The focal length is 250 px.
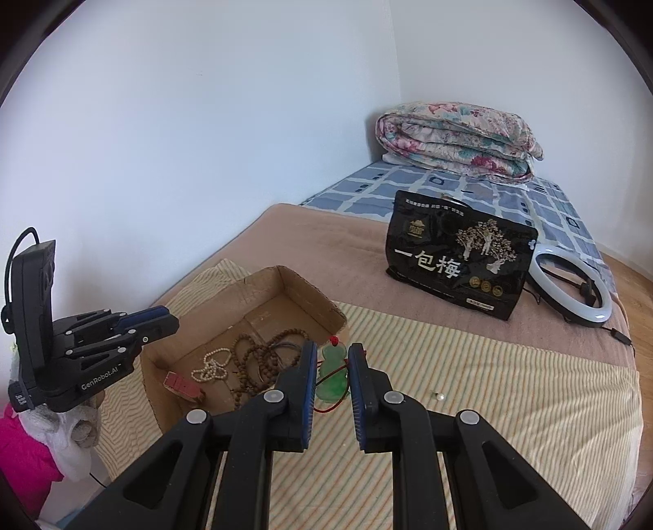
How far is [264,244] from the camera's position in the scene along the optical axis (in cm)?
55.8

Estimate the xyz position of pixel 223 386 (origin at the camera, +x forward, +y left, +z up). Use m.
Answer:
(0.295, 0.141, -0.137)

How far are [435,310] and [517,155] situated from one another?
2.848 ft

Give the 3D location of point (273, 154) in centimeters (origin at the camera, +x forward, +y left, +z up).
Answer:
(62.6, 15.4, 36.1)

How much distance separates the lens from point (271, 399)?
3.01 inches

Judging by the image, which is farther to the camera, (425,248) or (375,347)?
(425,248)

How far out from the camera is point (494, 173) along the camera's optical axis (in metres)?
0.80

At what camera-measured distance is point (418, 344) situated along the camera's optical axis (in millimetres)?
319

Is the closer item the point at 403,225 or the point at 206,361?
the point at 206,361

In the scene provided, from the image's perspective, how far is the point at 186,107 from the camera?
1.205 ft

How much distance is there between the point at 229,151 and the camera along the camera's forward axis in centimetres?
50.9

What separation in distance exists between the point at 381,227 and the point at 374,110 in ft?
2.71

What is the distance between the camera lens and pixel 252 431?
0.06 meters

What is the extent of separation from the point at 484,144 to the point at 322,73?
67.9cm

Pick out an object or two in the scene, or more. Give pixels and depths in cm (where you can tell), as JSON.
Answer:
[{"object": "white bead string", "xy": [210, 369]}, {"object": "ring light", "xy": [571, 294]}, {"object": "green jade pendant", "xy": [333, 379], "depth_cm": 11.7}, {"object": "black snack bag", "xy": [457, 253], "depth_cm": 34.4}, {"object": "loose pearl", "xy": [439, 396], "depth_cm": 25.6}]

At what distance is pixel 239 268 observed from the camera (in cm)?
49.0

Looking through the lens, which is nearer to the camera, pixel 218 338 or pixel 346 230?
pixel 218 338

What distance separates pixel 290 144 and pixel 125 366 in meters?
0.72
